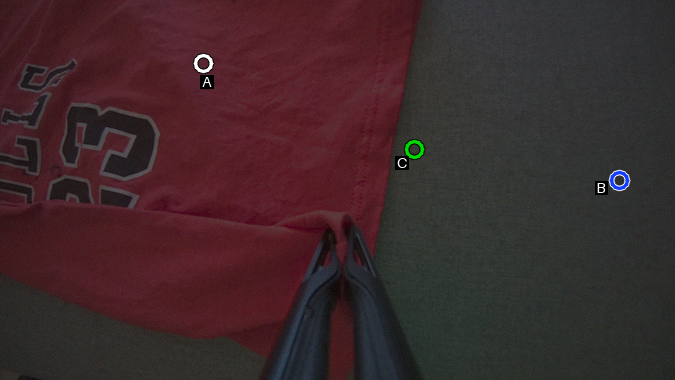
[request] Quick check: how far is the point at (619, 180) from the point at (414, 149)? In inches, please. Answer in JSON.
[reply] {"value_in": 4.0}
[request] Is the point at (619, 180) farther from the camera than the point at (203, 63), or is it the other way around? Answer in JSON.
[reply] {"value": "point at (203, 63)"}
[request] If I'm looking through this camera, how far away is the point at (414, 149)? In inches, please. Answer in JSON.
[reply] {"value_in": 5.7}
